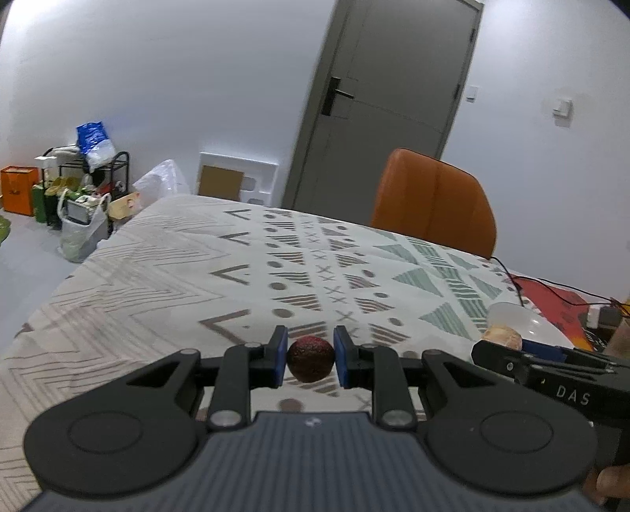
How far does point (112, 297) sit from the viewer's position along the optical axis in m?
0.223

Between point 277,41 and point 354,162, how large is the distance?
84.2 cm

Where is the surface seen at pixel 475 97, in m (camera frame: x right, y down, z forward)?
(0.948, -0.968, 1.313)

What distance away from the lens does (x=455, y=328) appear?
1.069 feet

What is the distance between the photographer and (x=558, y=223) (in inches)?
31.54

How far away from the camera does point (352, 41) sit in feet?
4.147

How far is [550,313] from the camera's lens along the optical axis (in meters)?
0.466

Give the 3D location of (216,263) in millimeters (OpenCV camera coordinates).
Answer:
(-108, 1, 318)

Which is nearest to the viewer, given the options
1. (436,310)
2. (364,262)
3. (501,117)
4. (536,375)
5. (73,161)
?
(536,375)

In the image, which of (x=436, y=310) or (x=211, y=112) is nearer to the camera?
(x=436, y=310)

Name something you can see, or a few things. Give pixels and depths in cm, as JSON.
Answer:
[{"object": "white bowl", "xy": [523, 323], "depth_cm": 33.3}, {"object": "patterned tablecloth", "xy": [165, 275], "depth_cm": 27.4}]

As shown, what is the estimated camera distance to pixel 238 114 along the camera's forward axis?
1.434 metres

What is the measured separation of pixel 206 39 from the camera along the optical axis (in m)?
1.176

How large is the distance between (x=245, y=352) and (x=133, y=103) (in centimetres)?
184.7

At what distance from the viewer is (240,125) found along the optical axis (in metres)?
1.470

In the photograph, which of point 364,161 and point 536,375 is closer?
point 536,375

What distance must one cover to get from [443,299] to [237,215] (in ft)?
1.083

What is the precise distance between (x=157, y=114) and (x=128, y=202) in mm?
537
